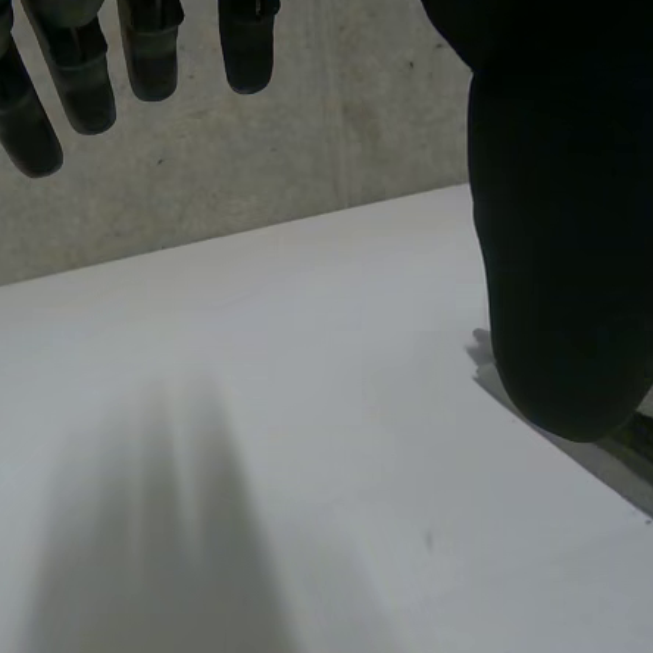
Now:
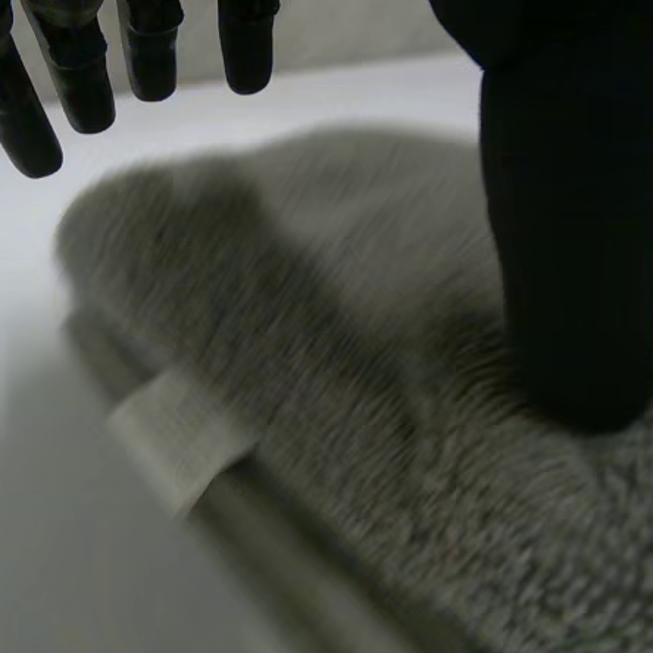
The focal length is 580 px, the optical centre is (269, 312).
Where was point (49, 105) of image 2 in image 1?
[313, 216]
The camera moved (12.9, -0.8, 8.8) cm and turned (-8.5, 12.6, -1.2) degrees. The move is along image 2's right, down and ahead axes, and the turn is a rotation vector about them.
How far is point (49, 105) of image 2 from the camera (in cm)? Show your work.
Same point in image 1: (313, 216)
Lens distortion: small
Corrected for the turn = (313, 216) rotated by (8.5, -12.6, 1.2) degrees = (187, 123)
Parallax in x = 187 − 49 = 138 px
Pixels from centre = 187 − 269 = -82 px
Depth = (focal length × move right − pixels from centre × move ahead) / parallax = (580 × 12.9 − (-82) × 8.8) / 138 = (7482 − (-721.6)) / 138 = 8203.6 / 138 = 59.4 cm
